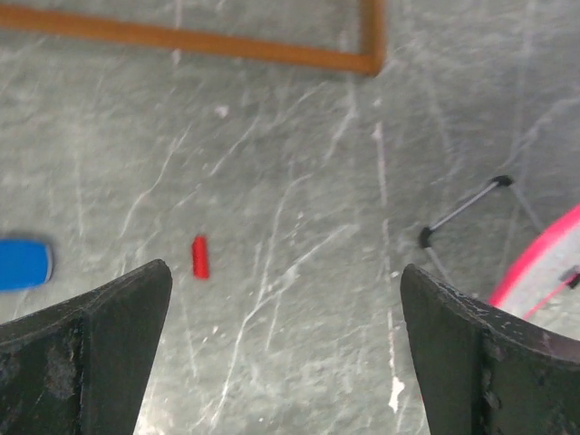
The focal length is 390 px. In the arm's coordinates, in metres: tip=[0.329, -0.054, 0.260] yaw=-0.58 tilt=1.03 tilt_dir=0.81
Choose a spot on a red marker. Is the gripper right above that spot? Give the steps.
Red marker: pixel (201, 274)
Where the gripper would land: (220, 265)
Offset right in the image ≈ -0.018 m
Offset up in the image ≈ -0.008 m
Image right, in the arm's axes = (cos(yaw), sin(yaw)) = (cos(-0.58), sin(-0.58)) = (0.836, -0.548)
Image up, in the arm's axes = (-sin(yaw), cos(yaw)) = (0.548, 0.836)
Move = offset right × image right + offset up × image up = -0.018 × (0.836, -0.548) + (-0.008) × (0.548, 0.836) = (-0.019, 0.003) m
Target = tip + move = (0.329, -0.054) + (-0.019, 0.003) = (0.310, -0.051) m
Distance to move = √((-0.019)² + 0.003²) = 0.019 m
Lined up (within 0.02 m)? 0.019 < 0.02, so yes
